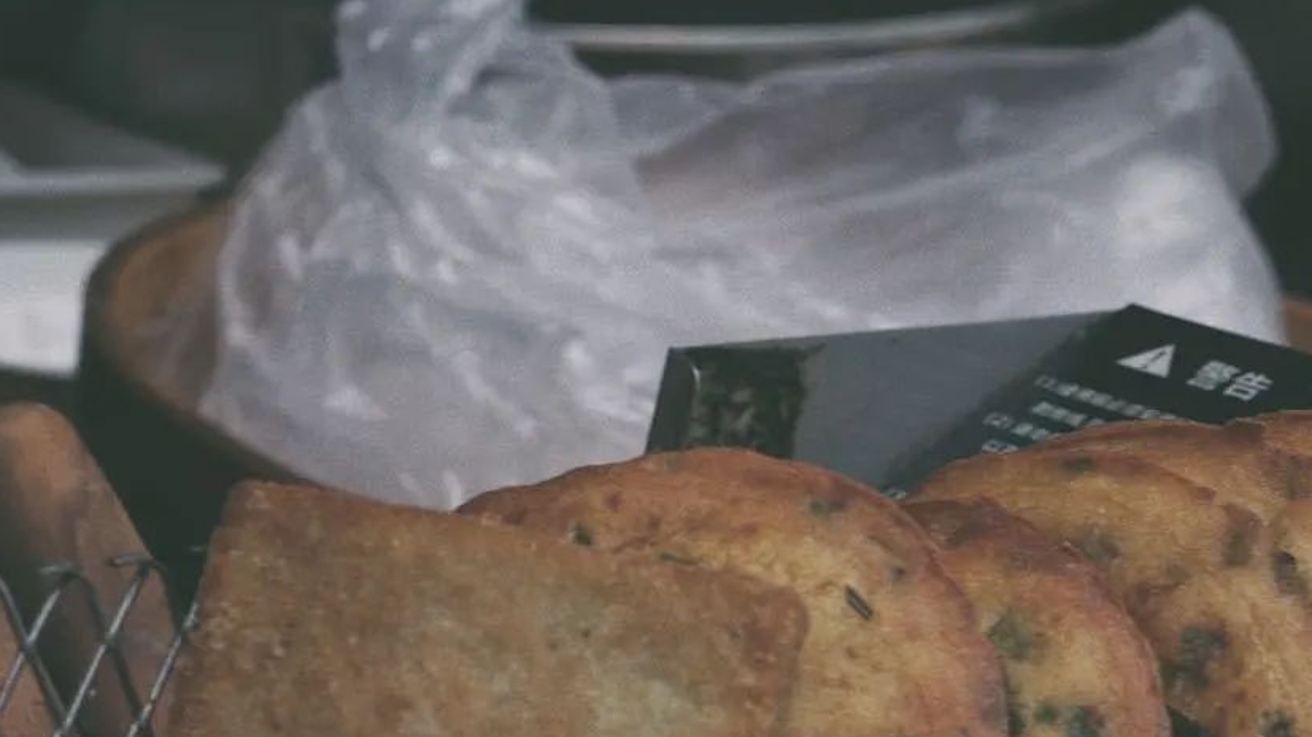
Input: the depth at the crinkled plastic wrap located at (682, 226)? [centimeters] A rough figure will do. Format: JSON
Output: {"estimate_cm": 101}
